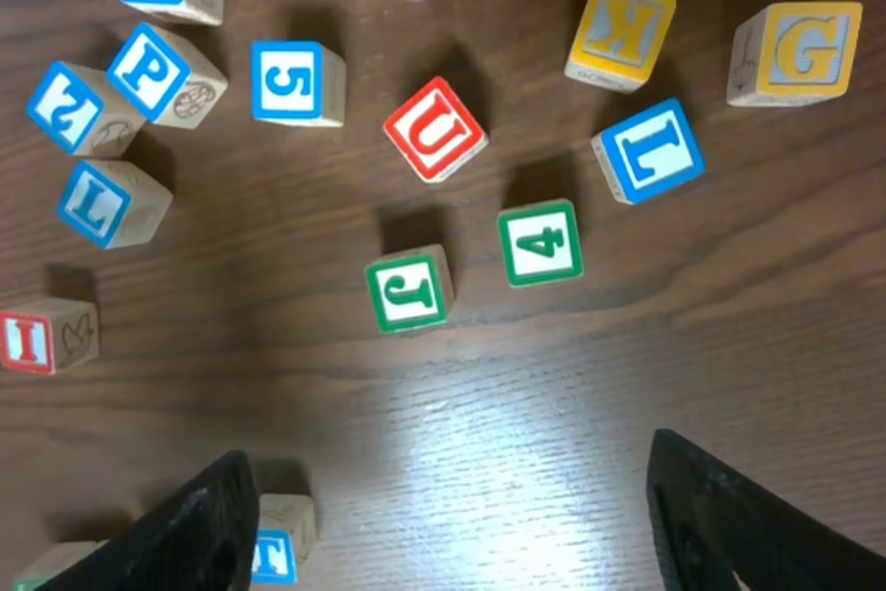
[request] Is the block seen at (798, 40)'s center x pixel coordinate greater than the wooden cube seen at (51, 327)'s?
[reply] yes
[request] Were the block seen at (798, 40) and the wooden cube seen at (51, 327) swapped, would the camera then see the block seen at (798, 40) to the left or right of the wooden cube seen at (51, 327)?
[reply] left
